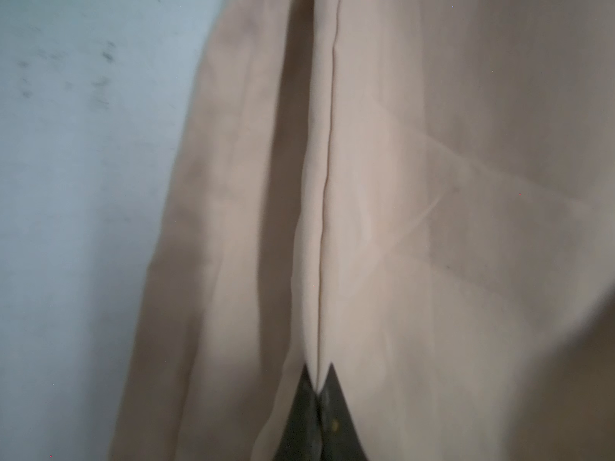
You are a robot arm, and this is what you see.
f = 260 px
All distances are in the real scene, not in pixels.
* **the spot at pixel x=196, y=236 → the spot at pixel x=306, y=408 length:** 93 mm.
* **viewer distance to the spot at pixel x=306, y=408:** 72 mm.
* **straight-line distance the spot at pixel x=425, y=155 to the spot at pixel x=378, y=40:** 52 mm.
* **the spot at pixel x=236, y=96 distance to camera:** 133 mm.
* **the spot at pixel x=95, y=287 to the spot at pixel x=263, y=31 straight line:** 154 mm.
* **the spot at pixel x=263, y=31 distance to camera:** 132 mm.
